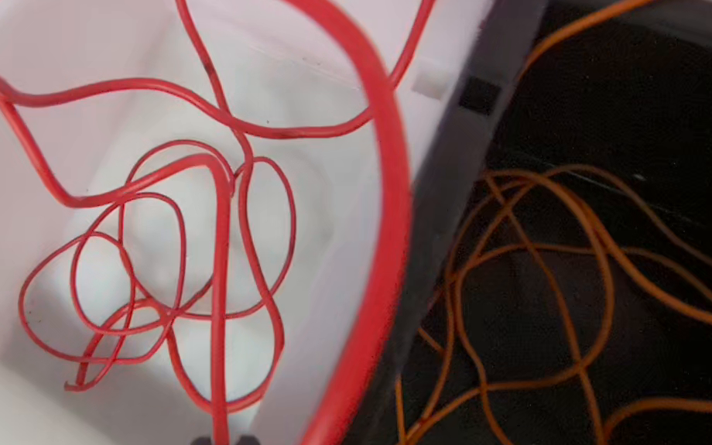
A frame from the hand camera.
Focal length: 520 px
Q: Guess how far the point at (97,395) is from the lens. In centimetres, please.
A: Approx. 17.7 centimetres
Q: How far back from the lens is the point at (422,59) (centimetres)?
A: Approx. 11.8 centimetres
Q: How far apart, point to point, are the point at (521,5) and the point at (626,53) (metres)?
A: Approx. 0.025 metres
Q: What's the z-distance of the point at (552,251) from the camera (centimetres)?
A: Approx. 18.4 centimetres
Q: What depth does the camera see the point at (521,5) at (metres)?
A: Approx. 0.117 metres
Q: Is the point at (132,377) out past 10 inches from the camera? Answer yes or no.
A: No
